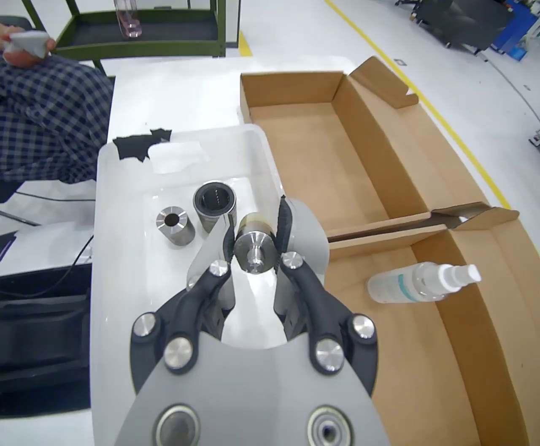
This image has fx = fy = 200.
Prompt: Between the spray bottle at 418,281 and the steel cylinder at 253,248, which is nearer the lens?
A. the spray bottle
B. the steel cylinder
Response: B.

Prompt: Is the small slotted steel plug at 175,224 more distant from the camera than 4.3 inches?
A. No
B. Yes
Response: B.

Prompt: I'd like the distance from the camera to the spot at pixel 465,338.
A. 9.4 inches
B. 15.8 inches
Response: A.

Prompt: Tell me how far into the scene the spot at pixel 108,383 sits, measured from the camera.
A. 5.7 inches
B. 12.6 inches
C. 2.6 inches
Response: A.

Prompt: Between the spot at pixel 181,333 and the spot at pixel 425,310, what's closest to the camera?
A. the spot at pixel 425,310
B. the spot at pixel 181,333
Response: B.

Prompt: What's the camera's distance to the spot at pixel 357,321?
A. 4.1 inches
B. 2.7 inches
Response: B.

